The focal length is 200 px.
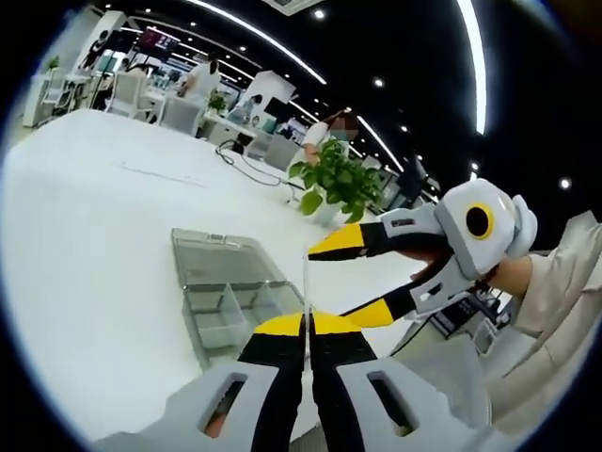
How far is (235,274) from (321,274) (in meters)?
0.24

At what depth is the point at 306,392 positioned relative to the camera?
177 millimetres

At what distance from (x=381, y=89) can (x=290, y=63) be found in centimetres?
246.7

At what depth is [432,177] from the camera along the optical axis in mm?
4843

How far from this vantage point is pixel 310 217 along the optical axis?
2.430 feet

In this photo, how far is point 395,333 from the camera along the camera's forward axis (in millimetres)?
378

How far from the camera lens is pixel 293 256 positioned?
453 millimetres

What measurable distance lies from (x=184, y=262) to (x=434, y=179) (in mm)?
6211

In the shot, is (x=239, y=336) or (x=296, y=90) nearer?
(x=239, y=336)

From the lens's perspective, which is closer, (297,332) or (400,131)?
(297,332)

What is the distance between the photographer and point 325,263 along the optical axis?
1.692 ft

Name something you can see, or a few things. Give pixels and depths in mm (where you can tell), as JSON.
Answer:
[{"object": "thin clear plastic divider", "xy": [304, 282]}, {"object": "seated dividers", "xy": [230, 303], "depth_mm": 202}]

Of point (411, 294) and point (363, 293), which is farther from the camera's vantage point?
point (363, 293)

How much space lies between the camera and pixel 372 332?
0.35 meters

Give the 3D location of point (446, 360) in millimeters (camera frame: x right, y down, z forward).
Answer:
(212, 203, 189)

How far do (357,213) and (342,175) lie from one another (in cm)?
14.9

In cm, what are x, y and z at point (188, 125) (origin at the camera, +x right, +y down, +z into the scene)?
(-102.8, -87.0, 135.9)

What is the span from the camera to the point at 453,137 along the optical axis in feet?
9.83
